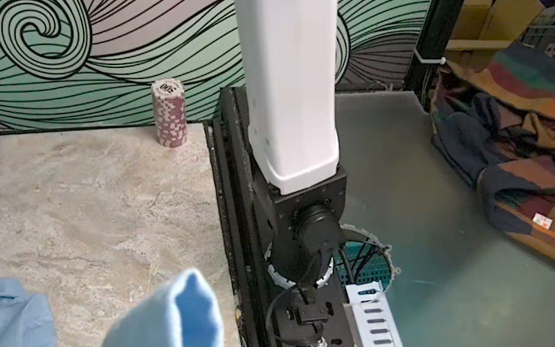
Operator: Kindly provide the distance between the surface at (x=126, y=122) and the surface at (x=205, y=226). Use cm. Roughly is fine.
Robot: 26 cm
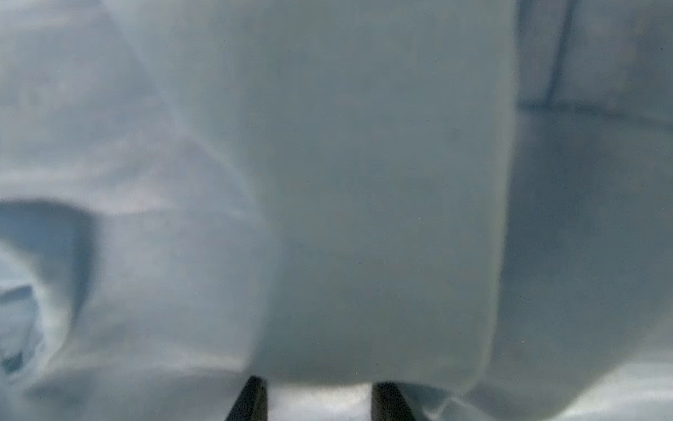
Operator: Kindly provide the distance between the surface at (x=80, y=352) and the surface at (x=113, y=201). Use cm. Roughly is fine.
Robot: 4 cm
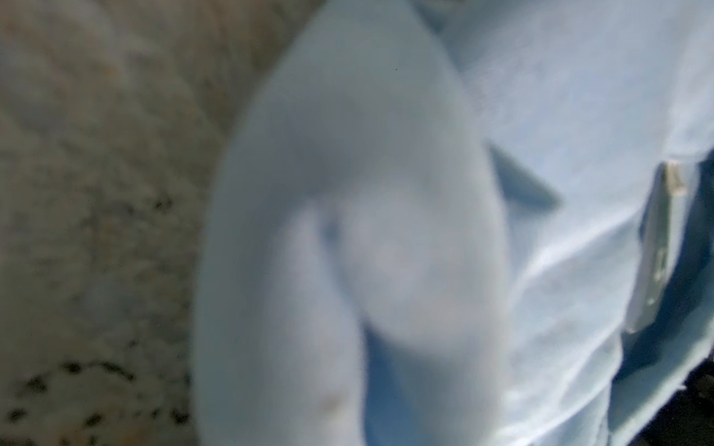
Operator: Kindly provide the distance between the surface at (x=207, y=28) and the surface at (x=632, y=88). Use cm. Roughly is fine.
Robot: 7 cm
